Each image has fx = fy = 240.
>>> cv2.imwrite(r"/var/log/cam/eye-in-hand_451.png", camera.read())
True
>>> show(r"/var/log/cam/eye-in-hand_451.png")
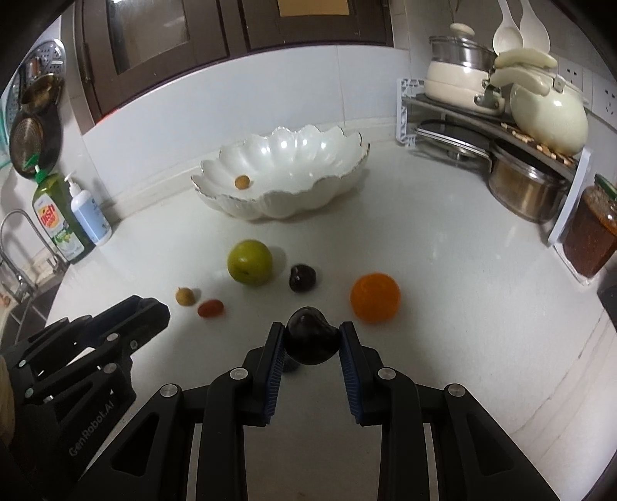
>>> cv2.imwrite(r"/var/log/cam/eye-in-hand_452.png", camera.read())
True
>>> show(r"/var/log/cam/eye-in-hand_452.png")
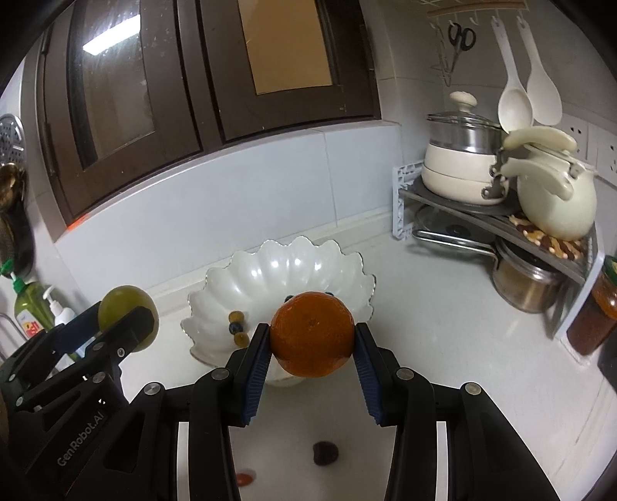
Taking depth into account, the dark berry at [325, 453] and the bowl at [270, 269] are 32.2 centimeters apart.
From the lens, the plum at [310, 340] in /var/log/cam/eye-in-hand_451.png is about 10.6 centimeters away.
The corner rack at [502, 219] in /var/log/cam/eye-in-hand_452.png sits 27.8 centimeters from the camera.
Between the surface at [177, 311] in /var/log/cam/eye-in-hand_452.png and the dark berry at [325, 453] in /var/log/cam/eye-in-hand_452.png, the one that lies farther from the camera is the surface at [177, 311] in /var/log/cam/eye-in-hand_452.png.
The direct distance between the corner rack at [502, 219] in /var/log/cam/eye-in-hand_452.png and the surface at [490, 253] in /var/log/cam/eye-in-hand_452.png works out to 6.7 centimeters.
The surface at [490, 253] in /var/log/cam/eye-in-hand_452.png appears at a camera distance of 32.0 centimeters.
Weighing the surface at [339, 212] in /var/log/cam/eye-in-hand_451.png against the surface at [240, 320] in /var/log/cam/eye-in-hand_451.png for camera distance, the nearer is the surface at [240, 320] in /var/log/cam/eye-in-hand_451.png.
